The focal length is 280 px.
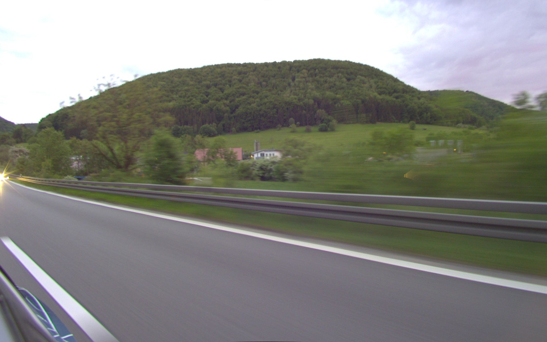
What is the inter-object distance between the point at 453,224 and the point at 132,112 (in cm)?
3674

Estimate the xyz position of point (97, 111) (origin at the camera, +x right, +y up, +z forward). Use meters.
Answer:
(-17.62, 5.88, 29.10)

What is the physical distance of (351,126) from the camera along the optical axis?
37.0ft

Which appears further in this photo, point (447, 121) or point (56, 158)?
point (56, 158)

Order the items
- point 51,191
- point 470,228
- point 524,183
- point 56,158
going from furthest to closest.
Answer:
point 56,158 > point 51,191 > point 524,183 > point 470,228

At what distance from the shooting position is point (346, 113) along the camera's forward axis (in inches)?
430

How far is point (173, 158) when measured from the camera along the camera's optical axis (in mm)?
24631

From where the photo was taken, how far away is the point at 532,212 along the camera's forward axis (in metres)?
4.26

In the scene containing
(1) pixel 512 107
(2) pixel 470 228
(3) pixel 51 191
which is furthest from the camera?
(1) pixel 512 107

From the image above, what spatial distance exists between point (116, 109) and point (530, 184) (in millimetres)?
34304

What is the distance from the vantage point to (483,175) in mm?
8112

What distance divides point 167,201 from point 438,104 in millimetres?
13405

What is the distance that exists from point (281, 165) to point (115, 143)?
161 ft

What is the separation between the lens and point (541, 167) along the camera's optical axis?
6795 mm

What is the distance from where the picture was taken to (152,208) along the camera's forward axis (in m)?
11.4

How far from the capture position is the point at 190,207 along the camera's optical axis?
10.4 meters

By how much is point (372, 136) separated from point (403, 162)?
57.2 meters

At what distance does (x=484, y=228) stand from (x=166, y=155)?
23.3 m

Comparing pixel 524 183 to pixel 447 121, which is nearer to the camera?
pixel 524 183

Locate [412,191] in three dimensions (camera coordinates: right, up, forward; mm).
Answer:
(4098, -581, 8127)

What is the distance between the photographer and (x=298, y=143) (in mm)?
74385

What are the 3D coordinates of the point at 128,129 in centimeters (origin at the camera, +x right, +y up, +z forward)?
(-1489, 414, 3009)

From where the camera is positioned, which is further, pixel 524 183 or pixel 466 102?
pixel 466 102
